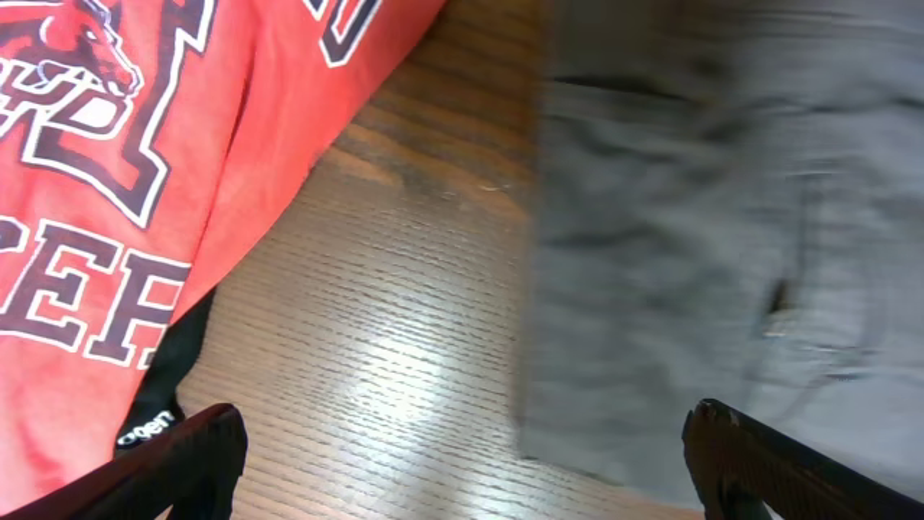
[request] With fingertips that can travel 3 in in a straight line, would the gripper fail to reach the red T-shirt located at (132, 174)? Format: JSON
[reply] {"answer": true}
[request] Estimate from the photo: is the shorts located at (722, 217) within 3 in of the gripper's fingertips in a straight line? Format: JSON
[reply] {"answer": false}
